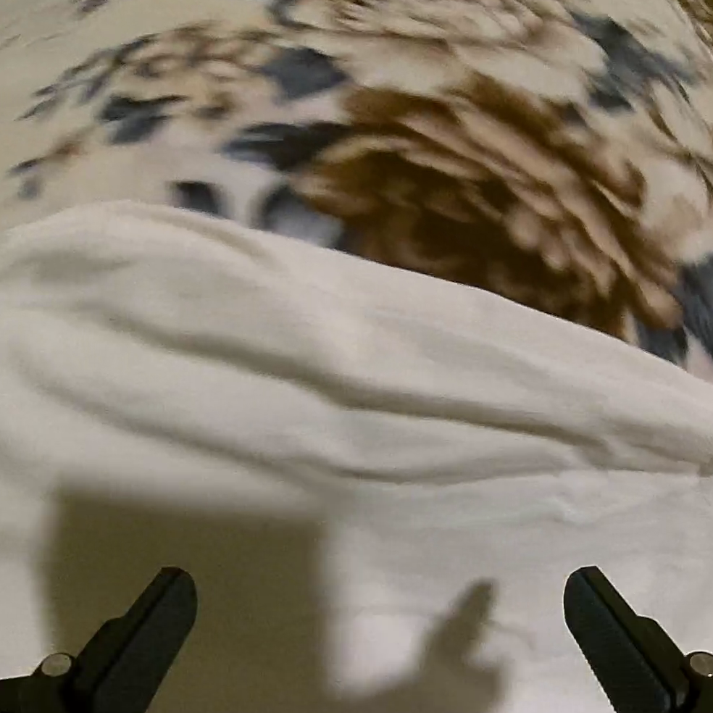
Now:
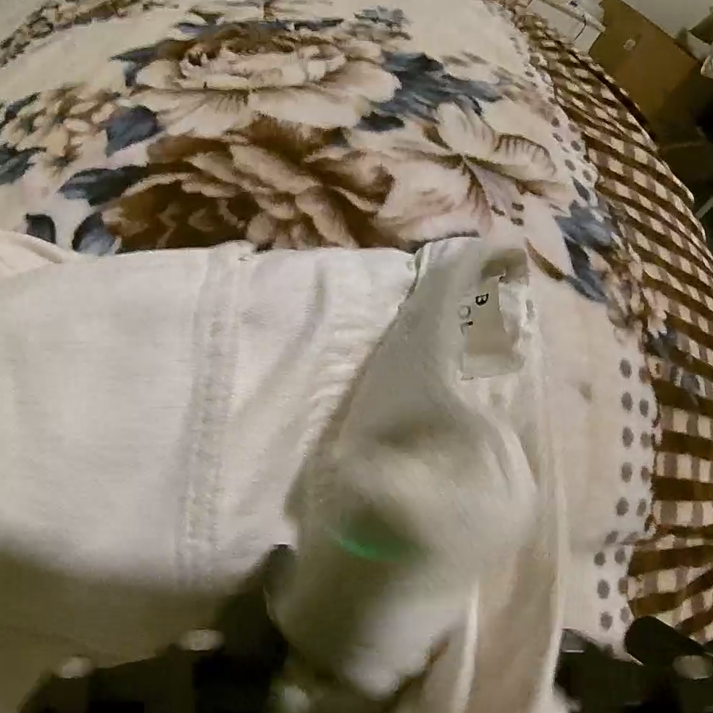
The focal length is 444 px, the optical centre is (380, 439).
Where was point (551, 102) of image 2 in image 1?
out of view
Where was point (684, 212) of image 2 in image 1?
out of view
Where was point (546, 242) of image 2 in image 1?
out of view
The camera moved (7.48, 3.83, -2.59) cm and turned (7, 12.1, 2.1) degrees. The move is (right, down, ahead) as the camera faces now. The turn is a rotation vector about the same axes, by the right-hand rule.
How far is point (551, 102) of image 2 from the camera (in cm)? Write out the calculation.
Same point in image 1: out of view, so can't triangulate
Depth by eye ≈ 29.2 cm
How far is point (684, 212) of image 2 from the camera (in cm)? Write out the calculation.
Same point in image 1: out of view, so can't triangulate
Depth by eye ≈ 31.1 cm
